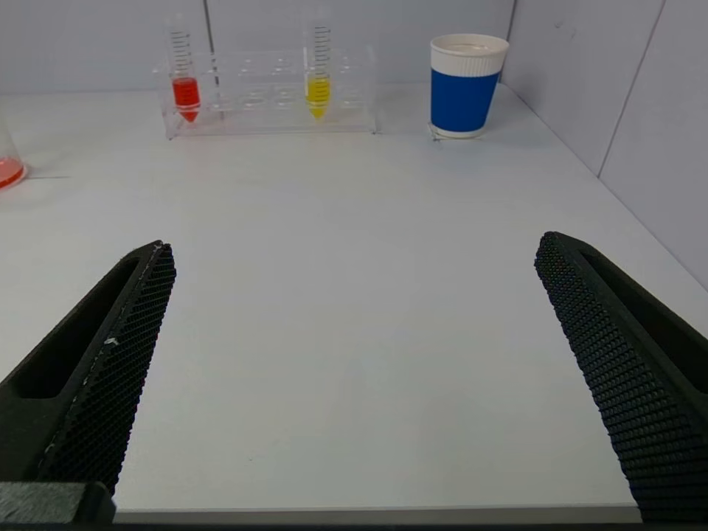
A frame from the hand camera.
Q: Is pixel (179,452) farther from the camera than pixel (659,54), or is it the other way around?
A: Pixel (659,54)
Q: Along the viewing direction, how far away is pixel (74,25)?
A: Around 606 millimeters
Q: How far apart are pixel (74,25) and pixel (456,330) in real space, point to point?
A: Around 637 millimeters
Q: How much distance separates the camera from pixel (297,419)?
A: Around 245 millimeters
Q: Would you say pixel (456,330) is behind pixel (102,24), depth-wise, from the camera's view?
A: Nope
Q: Distance from camera to pixel (702,265): does it exceed 800 millimeters?
A: Nope
